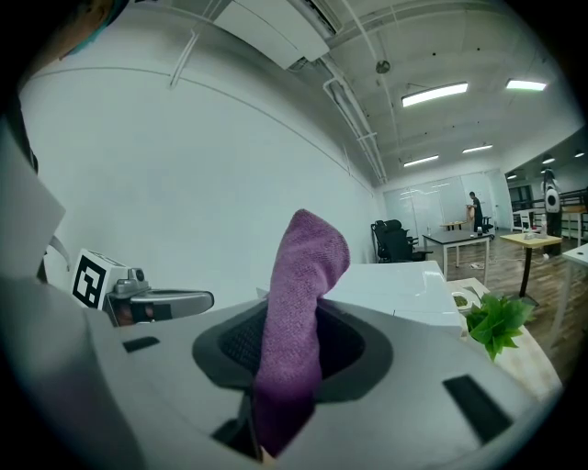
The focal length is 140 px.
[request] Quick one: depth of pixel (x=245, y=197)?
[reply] 71.5 centimetres
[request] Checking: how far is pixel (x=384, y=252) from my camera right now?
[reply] 261.8 centimetres
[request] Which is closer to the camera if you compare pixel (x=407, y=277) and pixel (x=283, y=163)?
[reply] pixel (x=407, y=277)
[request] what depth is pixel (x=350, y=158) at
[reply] 264.2 centimetres
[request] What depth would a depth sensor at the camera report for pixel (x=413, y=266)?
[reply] 29.5 centimetres
